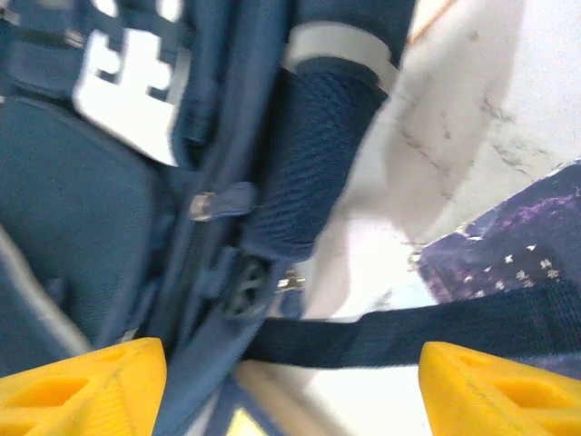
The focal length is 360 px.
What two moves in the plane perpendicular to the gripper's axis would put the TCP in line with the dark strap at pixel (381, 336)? 3.7 centimetres right and 3.5 centimetres down
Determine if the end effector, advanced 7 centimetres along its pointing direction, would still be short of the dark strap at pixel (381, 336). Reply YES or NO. NO
